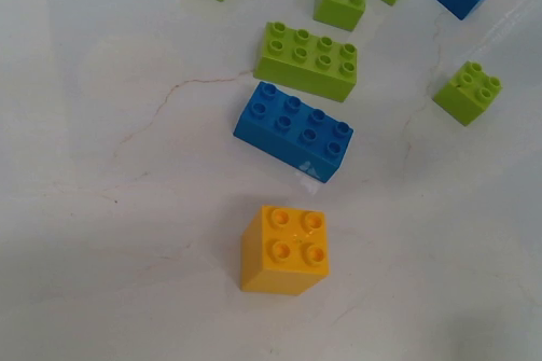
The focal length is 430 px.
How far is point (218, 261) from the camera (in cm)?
22.2
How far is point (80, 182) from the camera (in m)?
0.223
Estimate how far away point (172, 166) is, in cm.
23.8
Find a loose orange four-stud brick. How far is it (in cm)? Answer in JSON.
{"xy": [285, 250], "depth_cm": 19.0}
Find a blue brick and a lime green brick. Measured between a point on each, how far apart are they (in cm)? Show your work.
Blue brick: at (295, 130), depth ≈ 24.3 cm
Lime green brick: at (307, 60), depth ≈ 26.7 cm
Offset in the image plane ≈ 5.2 cm
Depth offset = 26.7 - 24.3 = 2.4 cm
Distance = √(offset in the image plane² + depth offset²) = √(5.2² + 2.4²) = 5.7 cm
